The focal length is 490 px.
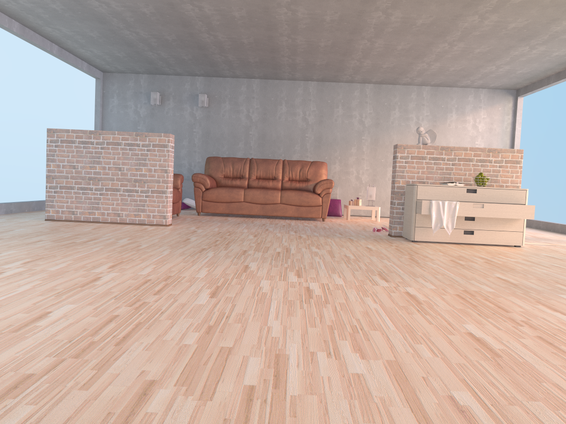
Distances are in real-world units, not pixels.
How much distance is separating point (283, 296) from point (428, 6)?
406cm

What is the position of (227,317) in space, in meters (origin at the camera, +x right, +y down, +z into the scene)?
(-0.22, 0.42, 1.98)

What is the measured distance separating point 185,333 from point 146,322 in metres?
0.21

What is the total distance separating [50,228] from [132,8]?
8.70ft

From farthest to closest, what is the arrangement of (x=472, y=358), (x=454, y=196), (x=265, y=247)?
(x=454, y=196)
(x=265, y=247)
(x=472, y=358)

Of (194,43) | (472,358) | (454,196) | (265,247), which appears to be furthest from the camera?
(194,43)

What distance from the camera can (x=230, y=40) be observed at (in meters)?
6.69

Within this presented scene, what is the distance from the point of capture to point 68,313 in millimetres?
1921

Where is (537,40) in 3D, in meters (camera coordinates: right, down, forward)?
(3.15, -2.13, 6.06)

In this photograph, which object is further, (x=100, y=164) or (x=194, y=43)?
(x=194, y=43)

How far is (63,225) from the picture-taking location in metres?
5.20

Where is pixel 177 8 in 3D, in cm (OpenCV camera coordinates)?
(-119, -230, 553)

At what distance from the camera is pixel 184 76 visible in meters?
9.13

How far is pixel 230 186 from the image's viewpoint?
26.5ft

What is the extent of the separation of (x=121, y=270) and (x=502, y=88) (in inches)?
323

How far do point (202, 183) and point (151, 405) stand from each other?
21.1ft

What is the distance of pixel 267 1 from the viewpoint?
17.0 feet

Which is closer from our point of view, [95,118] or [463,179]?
[463,179]

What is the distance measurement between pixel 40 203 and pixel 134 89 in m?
3.07

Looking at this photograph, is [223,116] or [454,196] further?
[223,116]

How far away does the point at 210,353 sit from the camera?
1.55m

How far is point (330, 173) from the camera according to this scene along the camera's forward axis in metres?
9.18

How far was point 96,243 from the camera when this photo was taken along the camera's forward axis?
13.0ft
